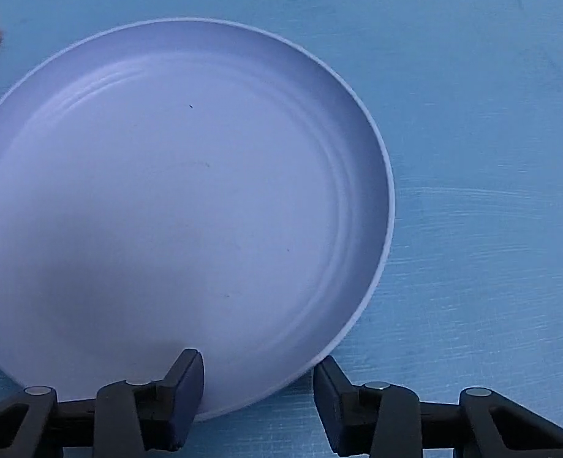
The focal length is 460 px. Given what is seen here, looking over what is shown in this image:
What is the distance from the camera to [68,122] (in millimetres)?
195

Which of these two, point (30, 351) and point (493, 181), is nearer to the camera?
point (30, 351)

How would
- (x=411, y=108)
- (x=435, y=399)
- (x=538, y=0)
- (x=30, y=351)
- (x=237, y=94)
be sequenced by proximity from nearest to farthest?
(x=30, y=351)
(x=435, y=399)
(x=237, y=94)
(x=411, y=108)
(x=538, y=0)

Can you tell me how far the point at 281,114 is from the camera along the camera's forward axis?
0.195 m

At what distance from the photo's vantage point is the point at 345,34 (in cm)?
26.5

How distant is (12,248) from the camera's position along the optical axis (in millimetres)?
169

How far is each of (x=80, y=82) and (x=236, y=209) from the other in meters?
0.103

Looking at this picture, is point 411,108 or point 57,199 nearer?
point 57,199

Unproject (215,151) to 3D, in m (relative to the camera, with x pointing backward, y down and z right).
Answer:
(-0.191, -0.033, -0.028)

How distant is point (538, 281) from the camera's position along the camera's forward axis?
0.191m

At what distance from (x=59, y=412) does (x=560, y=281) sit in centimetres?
21.2

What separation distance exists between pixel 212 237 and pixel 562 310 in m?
0.164

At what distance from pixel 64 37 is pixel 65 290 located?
21.3 cm

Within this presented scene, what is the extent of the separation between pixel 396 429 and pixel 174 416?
4.6cm

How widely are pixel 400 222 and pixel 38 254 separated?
16.1 cm

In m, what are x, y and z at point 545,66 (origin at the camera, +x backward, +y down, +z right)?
(-0.250, -0.108, 0.173)

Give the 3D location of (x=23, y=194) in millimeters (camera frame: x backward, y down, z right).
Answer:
(-180, -17, -114)

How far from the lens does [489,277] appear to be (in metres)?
0.194

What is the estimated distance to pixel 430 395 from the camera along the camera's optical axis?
0.174 m

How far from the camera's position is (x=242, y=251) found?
0.173 meters

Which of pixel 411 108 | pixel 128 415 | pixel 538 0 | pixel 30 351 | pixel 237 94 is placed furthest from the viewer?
pixel 538 0

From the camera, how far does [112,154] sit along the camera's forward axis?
19.1cm

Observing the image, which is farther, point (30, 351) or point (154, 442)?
point (30, 351)
